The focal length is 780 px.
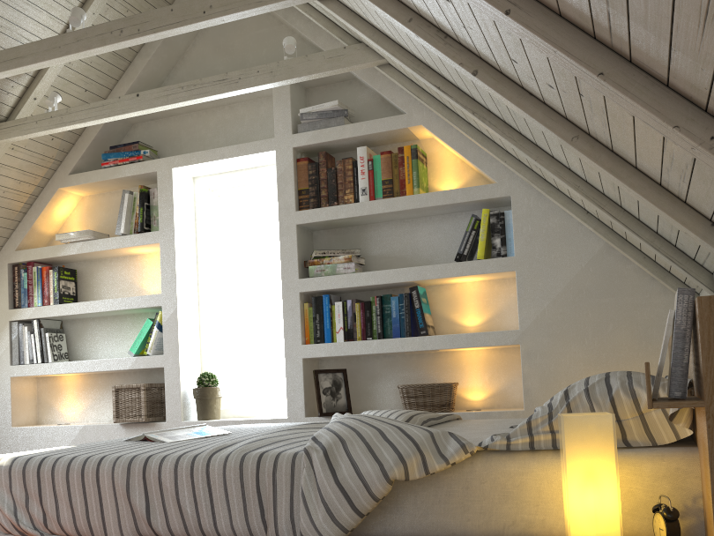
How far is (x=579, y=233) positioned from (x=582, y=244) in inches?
2.0

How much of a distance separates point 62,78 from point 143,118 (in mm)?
512

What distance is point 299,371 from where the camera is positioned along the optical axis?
371cm

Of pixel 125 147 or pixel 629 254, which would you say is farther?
pixel 125 147

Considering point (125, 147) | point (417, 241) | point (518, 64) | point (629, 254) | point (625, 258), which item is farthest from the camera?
point (125, 147)

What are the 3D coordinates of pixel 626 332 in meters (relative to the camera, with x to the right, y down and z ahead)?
(1.11, 0.27, 3.22)

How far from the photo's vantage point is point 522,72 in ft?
5.41

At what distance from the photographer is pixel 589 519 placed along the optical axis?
4.32 feet

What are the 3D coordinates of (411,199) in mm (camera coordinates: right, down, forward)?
(248, -310, 3623)

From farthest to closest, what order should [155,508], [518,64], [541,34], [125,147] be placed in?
[125,147], [155,508], [518,64], [541,34]

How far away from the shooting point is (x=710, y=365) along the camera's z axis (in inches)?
48.0

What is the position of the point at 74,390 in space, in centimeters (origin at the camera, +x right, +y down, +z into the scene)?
(-164, 71, 441)

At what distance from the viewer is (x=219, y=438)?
2.10 metres

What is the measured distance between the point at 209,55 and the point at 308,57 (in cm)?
125

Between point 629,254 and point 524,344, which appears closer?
point 629,254

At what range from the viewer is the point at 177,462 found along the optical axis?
177cm

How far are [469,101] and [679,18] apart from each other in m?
1.59

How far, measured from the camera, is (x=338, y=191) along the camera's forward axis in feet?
12.5

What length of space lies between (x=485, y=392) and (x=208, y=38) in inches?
95.9

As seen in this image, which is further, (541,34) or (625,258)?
(625,258)

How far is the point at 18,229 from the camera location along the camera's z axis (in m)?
4.43

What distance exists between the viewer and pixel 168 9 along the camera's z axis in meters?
2.82

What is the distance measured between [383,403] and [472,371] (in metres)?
0.46
